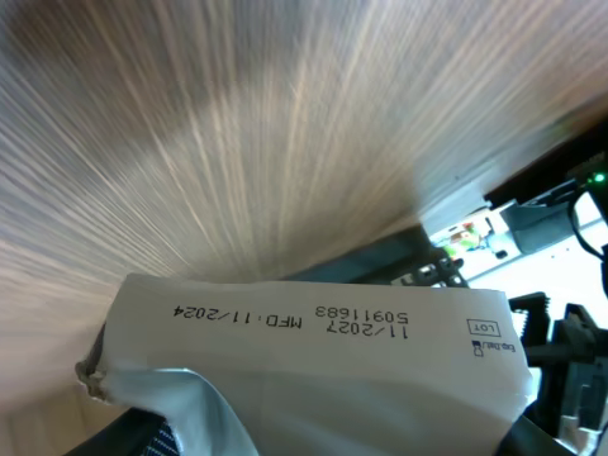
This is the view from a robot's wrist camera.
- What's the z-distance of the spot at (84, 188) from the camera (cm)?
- Close to 9.8 cm.
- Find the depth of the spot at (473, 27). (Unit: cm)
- Looks like 9.8 cm.
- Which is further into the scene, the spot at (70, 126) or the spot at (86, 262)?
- The farther one is the spot at (86, 262).
